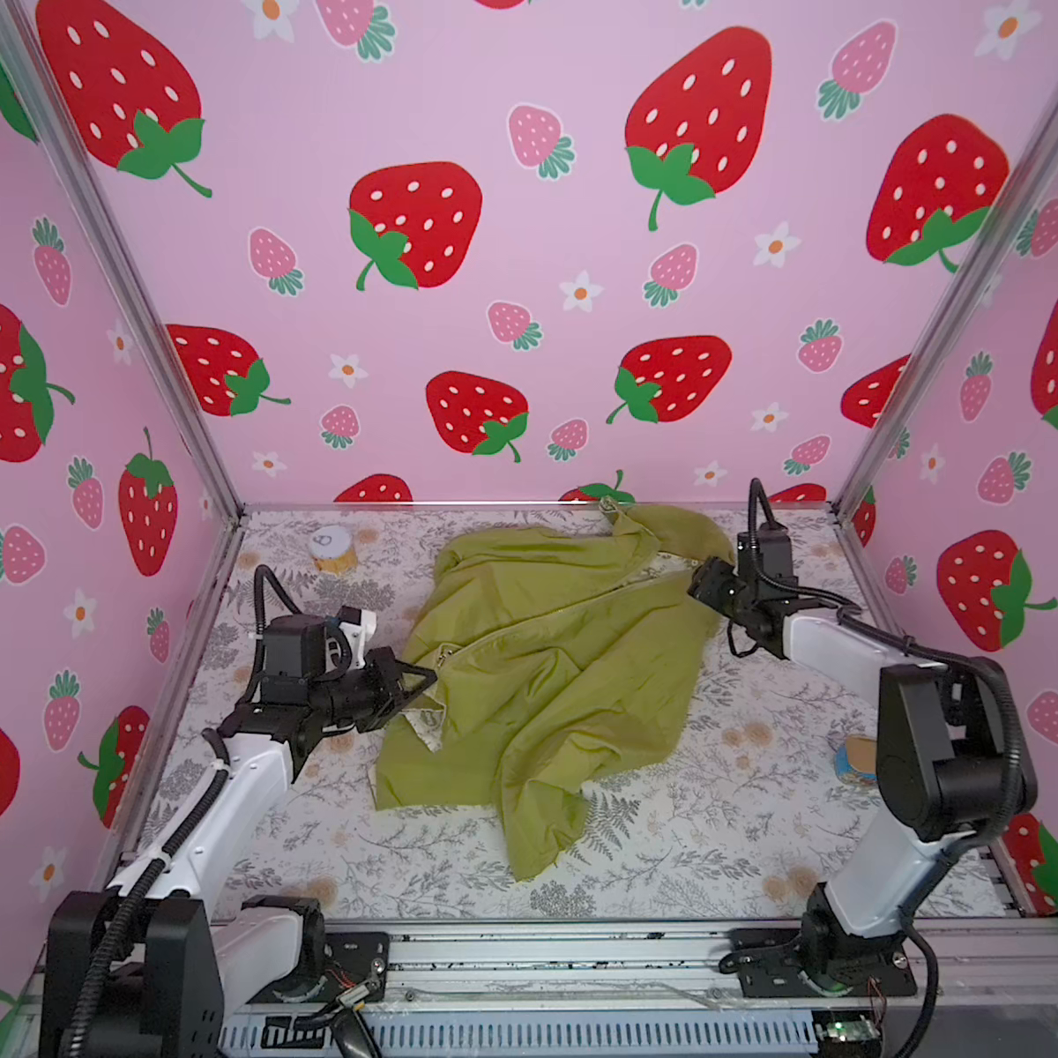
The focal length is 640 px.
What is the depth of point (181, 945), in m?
0.41
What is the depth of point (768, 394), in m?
1.09
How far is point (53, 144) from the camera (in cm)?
76.6
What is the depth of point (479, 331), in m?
1.00
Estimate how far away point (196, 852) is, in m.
0.47
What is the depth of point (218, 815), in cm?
50.0
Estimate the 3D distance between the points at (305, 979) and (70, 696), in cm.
45.9
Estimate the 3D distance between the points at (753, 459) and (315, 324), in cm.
79.9
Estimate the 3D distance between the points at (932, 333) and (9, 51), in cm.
124.4
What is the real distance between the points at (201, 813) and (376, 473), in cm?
81.3
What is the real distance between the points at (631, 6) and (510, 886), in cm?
103.9
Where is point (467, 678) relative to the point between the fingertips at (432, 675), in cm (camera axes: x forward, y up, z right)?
4.6, -1.1, 4.3
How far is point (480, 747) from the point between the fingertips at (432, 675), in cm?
14.7
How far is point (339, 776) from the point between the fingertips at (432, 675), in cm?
22.4
